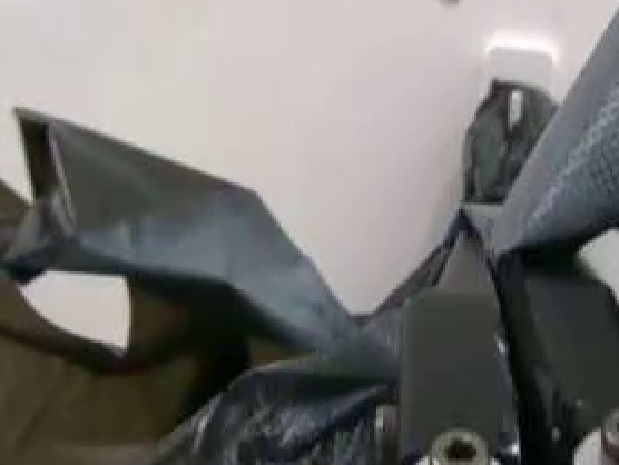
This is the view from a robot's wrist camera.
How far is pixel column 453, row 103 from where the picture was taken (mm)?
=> Estimated at 498 mm.
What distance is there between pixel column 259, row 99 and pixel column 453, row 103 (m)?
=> I'd say 0.141 m.
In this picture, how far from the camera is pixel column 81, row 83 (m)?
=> 0.578 m or so.
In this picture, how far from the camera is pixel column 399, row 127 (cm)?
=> I'd say 51.1 cm.
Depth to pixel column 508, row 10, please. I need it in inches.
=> Roughly 18.9 in from the viewpoint.
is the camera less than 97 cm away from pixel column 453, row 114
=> Yep.
